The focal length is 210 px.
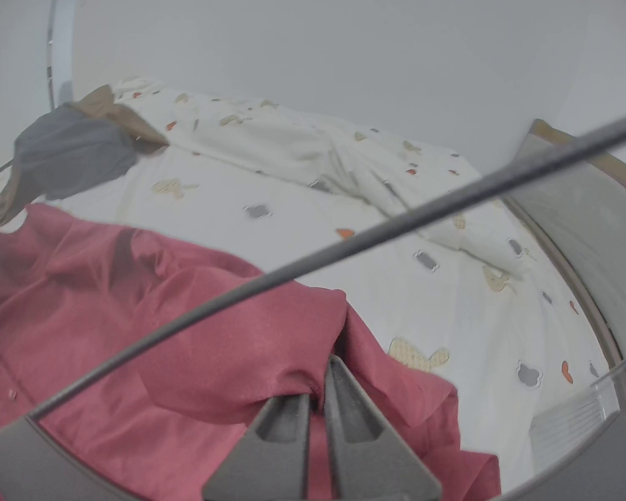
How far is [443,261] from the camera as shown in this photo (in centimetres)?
33.0

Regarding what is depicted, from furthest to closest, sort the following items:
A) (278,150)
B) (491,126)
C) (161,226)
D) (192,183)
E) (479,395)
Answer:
(491,126) → (278,150) → (192,183) → (161,226) → (479,395)

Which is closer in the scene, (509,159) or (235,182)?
(235,182)

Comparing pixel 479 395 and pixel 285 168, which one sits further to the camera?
pixel 285 168

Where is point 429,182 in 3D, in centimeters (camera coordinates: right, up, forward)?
(24.9, 14.4, 41.3)

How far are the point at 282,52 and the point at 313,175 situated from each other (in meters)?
0.693

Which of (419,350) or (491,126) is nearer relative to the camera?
(419,350)

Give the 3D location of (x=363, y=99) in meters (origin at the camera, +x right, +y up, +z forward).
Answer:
(0.198, 0.597, 0.735)

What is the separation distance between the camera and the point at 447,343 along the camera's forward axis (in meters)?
0.214

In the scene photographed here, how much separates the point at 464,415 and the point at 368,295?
16.9 cm

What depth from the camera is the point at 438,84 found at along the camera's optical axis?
635mm

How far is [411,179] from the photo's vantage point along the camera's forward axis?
0.397 m

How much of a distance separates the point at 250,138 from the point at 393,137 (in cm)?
55.7

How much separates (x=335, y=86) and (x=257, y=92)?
338 millimetres

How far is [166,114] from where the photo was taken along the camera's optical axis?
59.9 centimetres

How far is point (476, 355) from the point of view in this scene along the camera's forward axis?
0.203 m

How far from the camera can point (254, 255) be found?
26.7cm

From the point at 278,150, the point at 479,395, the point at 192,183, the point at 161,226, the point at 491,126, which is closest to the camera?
the point at 479,395

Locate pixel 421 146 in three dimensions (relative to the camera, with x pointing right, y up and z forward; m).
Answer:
(0.435, 0.419, 0.757)

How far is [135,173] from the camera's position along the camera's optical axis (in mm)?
361

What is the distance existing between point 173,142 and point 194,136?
0.067 m

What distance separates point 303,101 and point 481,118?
769 mm

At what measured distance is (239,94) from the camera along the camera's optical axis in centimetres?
81.2
